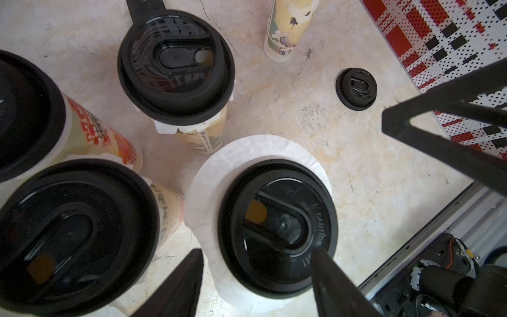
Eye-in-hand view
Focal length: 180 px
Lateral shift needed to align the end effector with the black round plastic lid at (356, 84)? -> 206 mm to the right
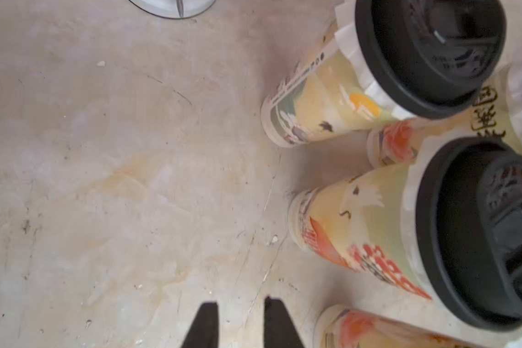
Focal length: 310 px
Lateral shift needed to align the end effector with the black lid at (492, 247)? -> 105 mm to the right
